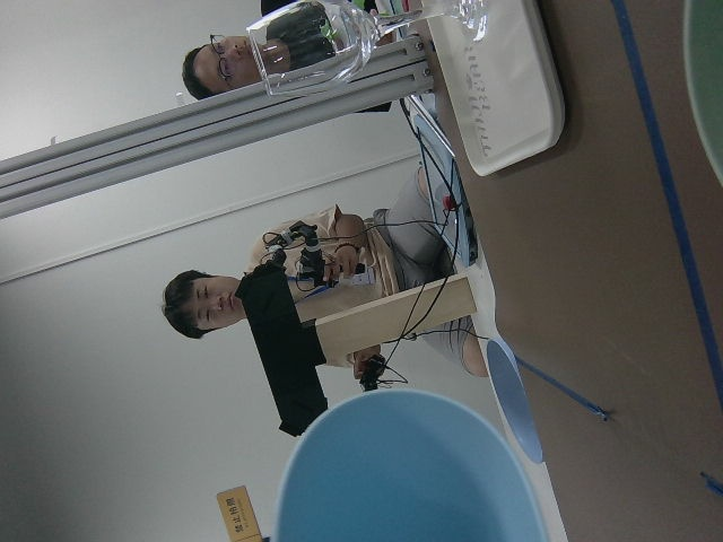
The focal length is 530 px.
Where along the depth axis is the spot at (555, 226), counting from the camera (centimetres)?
The depth is 44.7 centimetres.

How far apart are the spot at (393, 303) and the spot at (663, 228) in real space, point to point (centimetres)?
It's about 99.8 centimetres.

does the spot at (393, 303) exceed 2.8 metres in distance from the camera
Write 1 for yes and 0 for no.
0

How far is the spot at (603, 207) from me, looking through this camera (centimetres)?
About 35.9 centimetres from the camera.

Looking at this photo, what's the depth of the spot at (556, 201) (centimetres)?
Roughly 42.9 centimetres.

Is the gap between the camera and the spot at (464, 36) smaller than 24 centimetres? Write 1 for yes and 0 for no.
0

